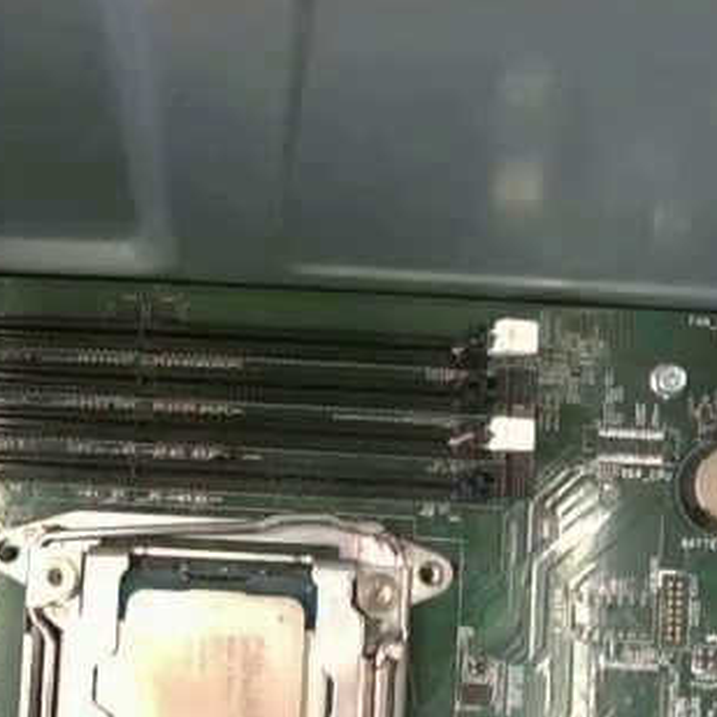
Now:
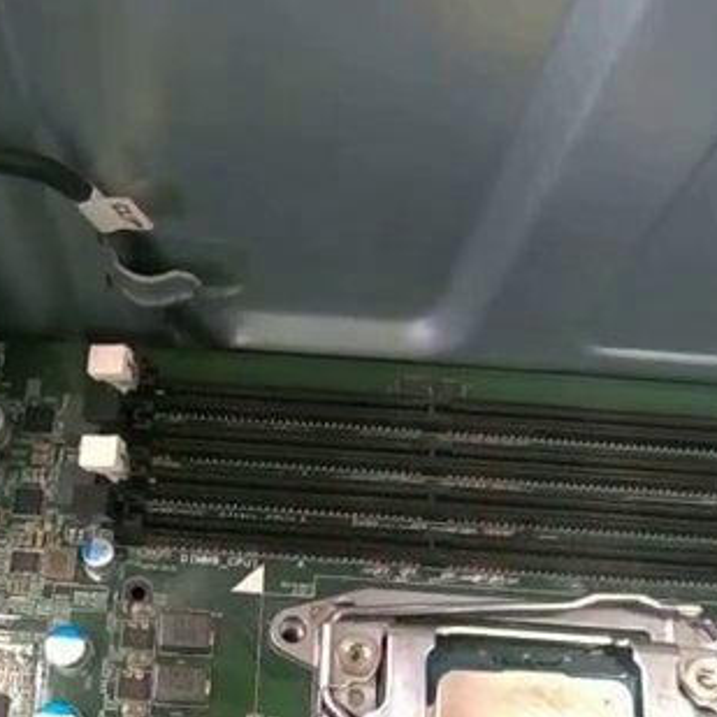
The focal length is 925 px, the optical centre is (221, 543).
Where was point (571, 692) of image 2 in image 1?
[251, 608]
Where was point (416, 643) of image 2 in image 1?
[111, 566]
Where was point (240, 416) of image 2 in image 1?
out of view
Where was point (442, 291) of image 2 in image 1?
[133, 216]
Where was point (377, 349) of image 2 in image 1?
[97, 268]
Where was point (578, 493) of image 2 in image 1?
[283, 413]
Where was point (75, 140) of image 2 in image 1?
out of view
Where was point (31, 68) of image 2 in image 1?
out of view
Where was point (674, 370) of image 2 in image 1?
[388, 284]
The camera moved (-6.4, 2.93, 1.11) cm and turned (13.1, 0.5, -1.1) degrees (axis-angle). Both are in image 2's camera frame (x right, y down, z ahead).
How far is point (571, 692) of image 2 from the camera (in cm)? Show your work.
In image 1: (251, 608)
Lens distortion: small
Corrected for the turn = (251, 608) rotated by (-13.1, -0.5, 1.1) degrees = (241, 828)
Parallax in x = 241 - 571 = -330 px
Pixels from centre = 241 - 221 = 20 px
Depth = (focal length * move right - pixels from centre * move ahead) / parallax = (925 * (-6.4) - 20 * 1.11) / (-330) = (-5920 - 22.2) / (-330) = -5942.2 / (-330) = 18.0 cm
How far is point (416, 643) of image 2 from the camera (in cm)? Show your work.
In image 1: (111, 566)
Lens distortion: small
Corrected for the turn = (111, 566) rotated by (-13.1, -0.5, 1.1) degrees = (97, 780)
Parallax in x = 97 - 416 = -319 px
Pixels from centre = 97 - 221 = -124 px
Depth = (focal length * move right - pixels from centre * move ahead) / parallax = (925 * (-6.4) - (-124) * 1.11) / (-319) = (-5920 - (-137.64)) / (-319) = -5782.36 / (-319) = 18.1 cm
